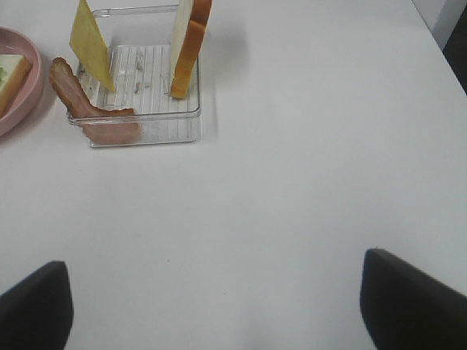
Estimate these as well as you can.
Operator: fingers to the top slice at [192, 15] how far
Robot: 33.1 centimetres.
